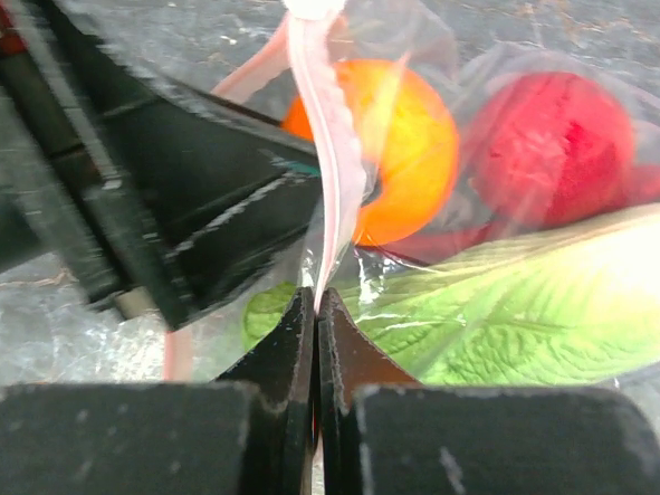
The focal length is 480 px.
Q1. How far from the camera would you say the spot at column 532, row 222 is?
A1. 0.263 metres

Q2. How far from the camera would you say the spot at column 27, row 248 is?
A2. 0.138 metres

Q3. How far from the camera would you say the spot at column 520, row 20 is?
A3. 0.303 metres

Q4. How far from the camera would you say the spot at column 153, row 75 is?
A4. 0.116 metres

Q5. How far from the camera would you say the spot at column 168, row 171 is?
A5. 0.131 metres

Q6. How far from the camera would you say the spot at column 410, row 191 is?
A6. 0.197 metres

